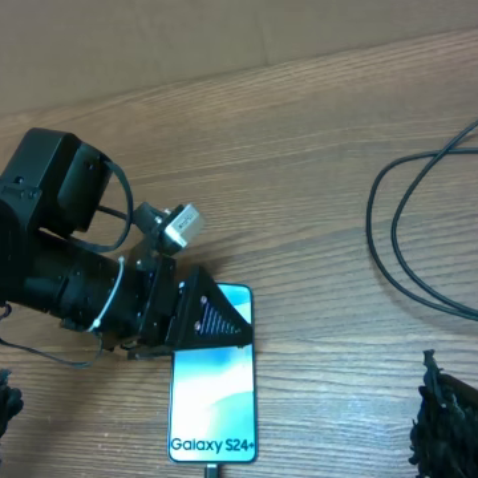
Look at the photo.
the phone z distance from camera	37.4 cm
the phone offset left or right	Left: 0.5 cm
